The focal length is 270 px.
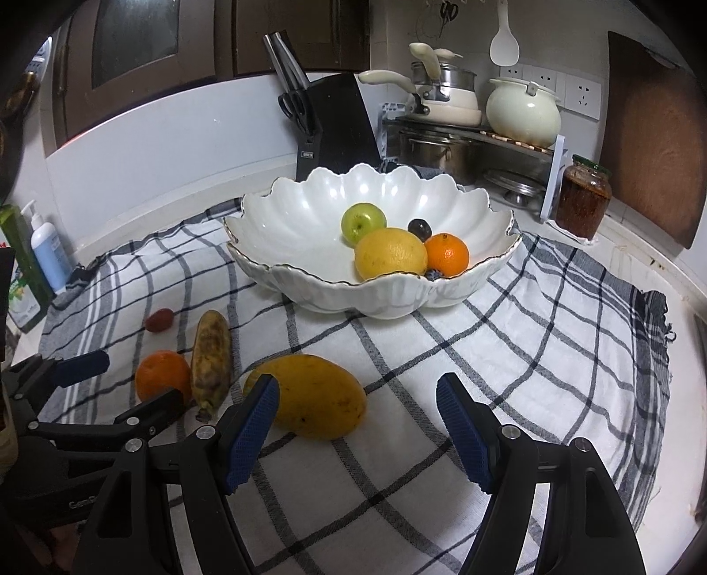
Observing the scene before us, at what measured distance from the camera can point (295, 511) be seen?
113 millimetres

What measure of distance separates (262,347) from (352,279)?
10.3cm

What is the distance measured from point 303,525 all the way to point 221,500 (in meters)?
0.091

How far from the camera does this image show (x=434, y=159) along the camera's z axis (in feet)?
1.591

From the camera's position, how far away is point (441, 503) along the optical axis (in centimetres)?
11.5

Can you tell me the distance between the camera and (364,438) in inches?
5.86

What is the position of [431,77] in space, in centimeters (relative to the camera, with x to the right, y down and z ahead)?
(14.6, -44.4, 38.1)

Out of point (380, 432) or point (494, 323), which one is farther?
point (494, 323)

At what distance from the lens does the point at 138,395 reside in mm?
138

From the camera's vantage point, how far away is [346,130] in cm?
42.9

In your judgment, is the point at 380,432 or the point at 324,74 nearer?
the point at 380,432

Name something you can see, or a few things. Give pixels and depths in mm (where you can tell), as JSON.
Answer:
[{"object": "wooden board", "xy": [653, 133]}, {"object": "spotted banana", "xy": [210, 361], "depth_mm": 163}, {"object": "jar", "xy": [583, 201]}, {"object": "small red fruit", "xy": [159, 320], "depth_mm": 209}, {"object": "checked cloth", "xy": [530, 354], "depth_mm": 189}, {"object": "black knife block", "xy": [328, 124], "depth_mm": 401}]

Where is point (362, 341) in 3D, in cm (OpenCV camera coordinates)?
(0.4, 2.8, 20.7)

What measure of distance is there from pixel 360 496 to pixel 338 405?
5.5 cm

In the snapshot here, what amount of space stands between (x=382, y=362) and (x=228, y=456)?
0.456 feet

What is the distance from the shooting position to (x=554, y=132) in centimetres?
33.0

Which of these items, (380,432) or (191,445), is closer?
(191,445)

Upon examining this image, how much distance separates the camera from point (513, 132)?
0.370m
